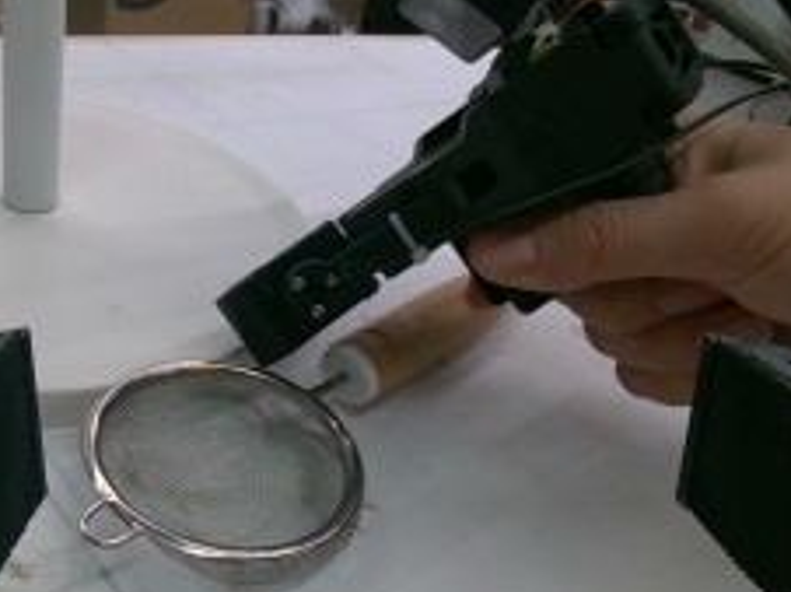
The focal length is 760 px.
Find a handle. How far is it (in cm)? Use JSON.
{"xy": [414, 341], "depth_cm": 24.1}
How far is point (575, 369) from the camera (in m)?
0.284
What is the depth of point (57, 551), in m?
0.173
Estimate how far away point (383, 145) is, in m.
0.434
